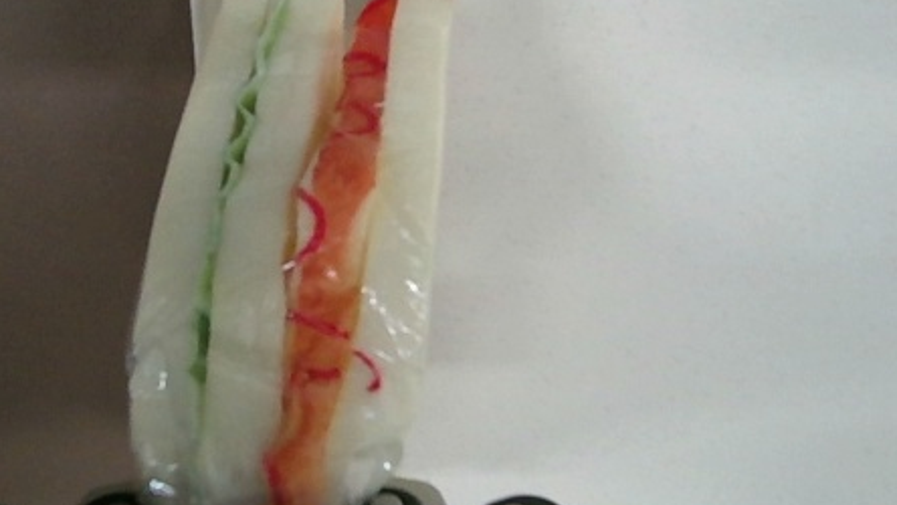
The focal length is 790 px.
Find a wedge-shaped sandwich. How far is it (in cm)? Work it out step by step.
Location: (283, 306)
Endpoints: (141, 304), (424, 330)
Span in the image = √((424 − 141)² + (330 − 304)²) = 284 px
Real span ≈ 4.6 cm
Depth = focal length × real span / span in the image = 790 × 4.6 / 284 = 12.8 cm
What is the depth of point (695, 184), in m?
0.216
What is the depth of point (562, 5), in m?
0.200
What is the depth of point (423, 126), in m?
0.147
